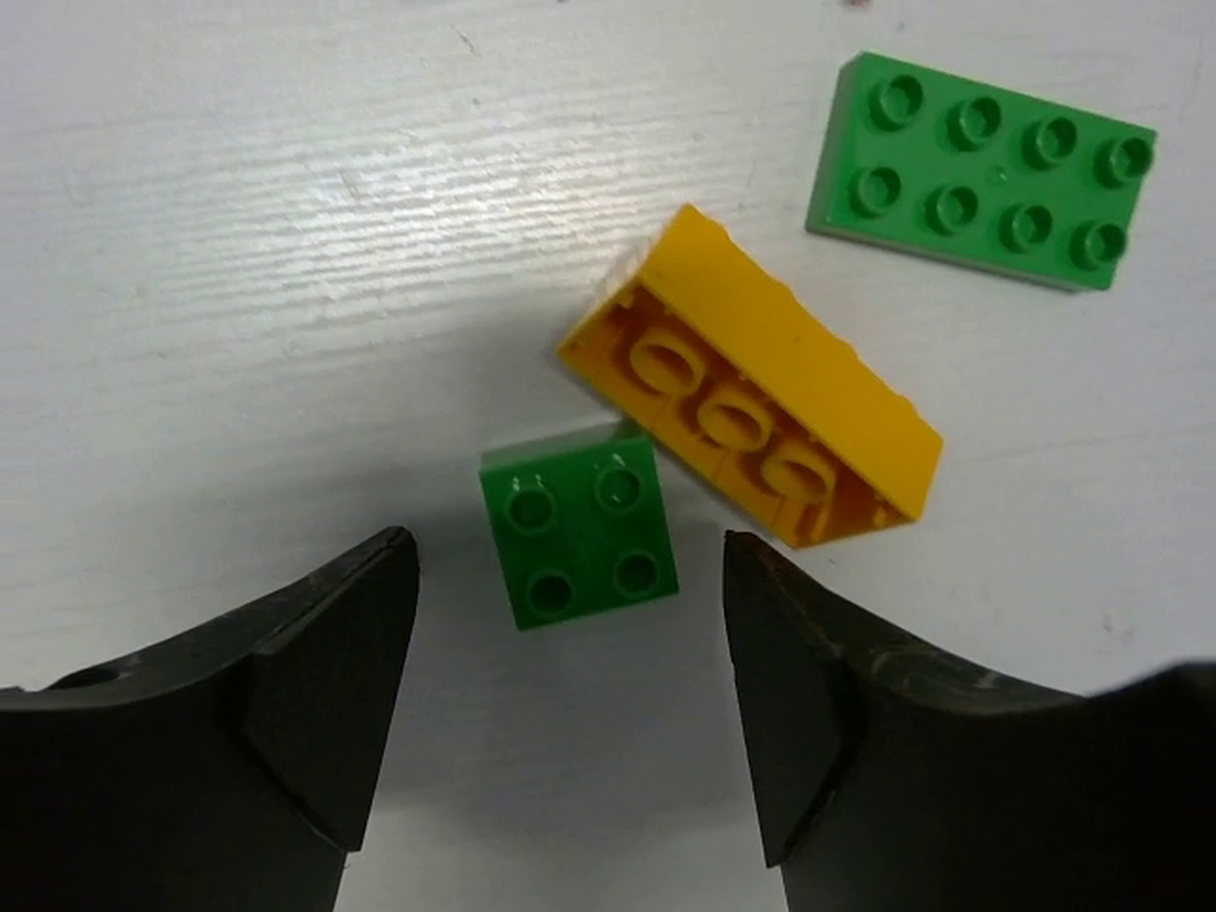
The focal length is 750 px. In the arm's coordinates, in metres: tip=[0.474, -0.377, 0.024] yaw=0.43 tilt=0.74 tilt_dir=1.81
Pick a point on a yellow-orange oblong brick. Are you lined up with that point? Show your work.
Yellow-orange oblong brick: pixel (762, 390)
Spot straight below the gripper: (567, 546)
Offset right in the picture ≈ 0.028 m
Offset up in the picture ≈ 0.034 m
Picture right, in the arm's axes = (cos(yaw), sin(yaw)) = (cos(0.43), sin(0.43)) = (0.909, 0.417)
Picture up, in the arm's axes = (-sin(yaw), cos(yaw)) = (-0.417, 0.909)
Move = offset right × picture right + offset up × picture up = 0.028 × (0.909, 0.417) + 0.034 × (-0.417, 0.909) = (0.011, 0.043) m
Target = tip + move = (0.474, -0.377) + (0.011, 0.043) = (0.485, -0.334) m
Length of the move = √(0.011² + 0.043²) = 0.044 m
Lined up (within 0.02 m)? 0.044 ≥ 0.02, so no
